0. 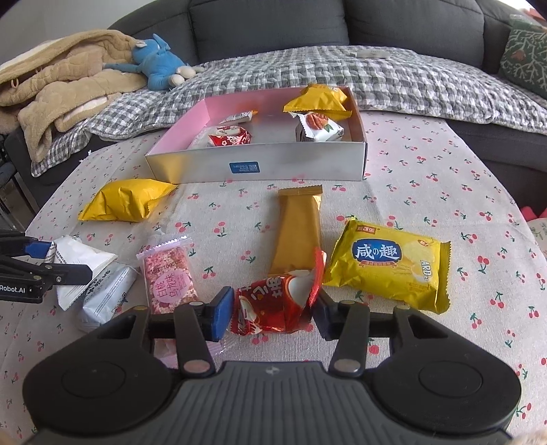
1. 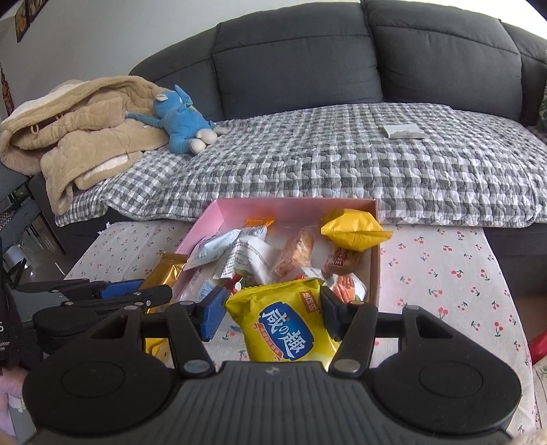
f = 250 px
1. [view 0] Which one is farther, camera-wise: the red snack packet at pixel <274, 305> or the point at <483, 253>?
The point at <483, 253>
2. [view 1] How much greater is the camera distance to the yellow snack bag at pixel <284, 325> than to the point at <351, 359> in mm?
About 57 millimeters
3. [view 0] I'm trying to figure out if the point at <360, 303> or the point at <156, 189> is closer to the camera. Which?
The point at <360, 303>
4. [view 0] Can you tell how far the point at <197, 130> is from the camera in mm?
About 385 millimeters
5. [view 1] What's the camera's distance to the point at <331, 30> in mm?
About 636 millimeters
